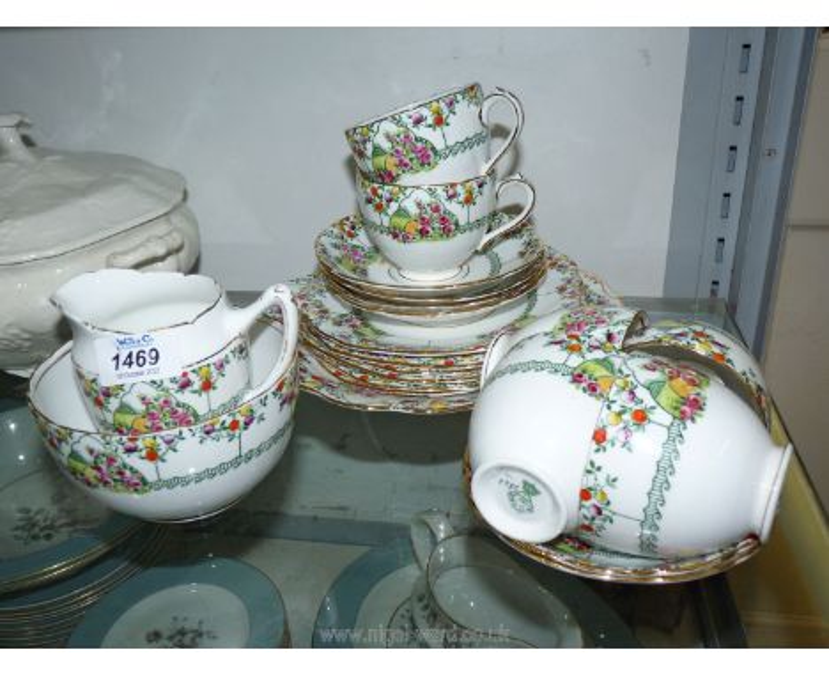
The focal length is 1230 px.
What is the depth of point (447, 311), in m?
0.723
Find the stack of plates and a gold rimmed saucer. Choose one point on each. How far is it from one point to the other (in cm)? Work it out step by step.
Stack of plates: pixel (422, 319), depth ≈ 73.1 cm
Gold rimmed saucer: pixel (626, 564), depth ≈ 59.3 cm
Difference across the image ≈ 15.4 cm
Depth difference = 73.1 - 59.3 = 13.8 cm
Total distance = √(difference across the image² + depth difference²) = √(15.4² + 13.8²) = 20.7 cm
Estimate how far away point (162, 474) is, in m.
0.616
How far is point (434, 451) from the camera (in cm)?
80.7
